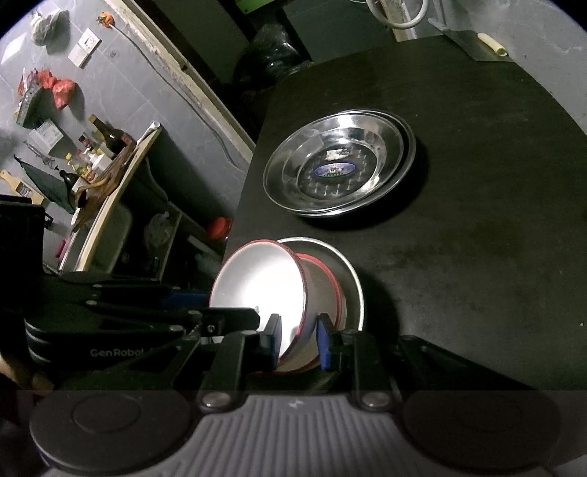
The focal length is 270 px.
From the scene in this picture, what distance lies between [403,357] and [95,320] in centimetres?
12.9

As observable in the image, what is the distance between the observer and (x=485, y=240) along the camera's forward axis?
0.616ft

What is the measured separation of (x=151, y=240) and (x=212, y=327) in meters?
1.130

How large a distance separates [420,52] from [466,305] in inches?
18.60

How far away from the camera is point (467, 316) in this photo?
0.557ft

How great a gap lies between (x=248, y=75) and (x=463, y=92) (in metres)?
1.569

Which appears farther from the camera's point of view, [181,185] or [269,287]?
[181,185]

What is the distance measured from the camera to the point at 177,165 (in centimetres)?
108.9

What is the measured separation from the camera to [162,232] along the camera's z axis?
1.136 meters

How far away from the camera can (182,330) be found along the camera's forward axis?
12.2 centimetres

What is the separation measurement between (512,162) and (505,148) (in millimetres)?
23

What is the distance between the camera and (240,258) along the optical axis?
180 mm

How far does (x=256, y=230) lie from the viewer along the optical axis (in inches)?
12.63

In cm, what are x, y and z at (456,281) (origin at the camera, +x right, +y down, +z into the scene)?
(12.5, 2.2, 18.7)

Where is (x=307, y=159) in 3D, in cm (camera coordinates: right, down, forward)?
(1.3, -11.6, 32.2)

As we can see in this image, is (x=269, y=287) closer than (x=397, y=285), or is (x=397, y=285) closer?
(x=269, y=287)

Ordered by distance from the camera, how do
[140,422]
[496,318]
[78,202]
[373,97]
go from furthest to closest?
1. [78,202]
2. [373,97]
3. [496,318]
4. [140,422]

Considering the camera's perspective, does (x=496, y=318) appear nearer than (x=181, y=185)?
Yes

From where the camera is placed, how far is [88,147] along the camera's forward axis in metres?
0.908

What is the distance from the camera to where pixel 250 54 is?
1.378 metres

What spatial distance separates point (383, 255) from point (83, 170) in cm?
133.3

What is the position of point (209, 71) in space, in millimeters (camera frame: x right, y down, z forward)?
(-335, -697, 837)

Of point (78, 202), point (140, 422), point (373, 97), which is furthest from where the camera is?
point (78, 202)
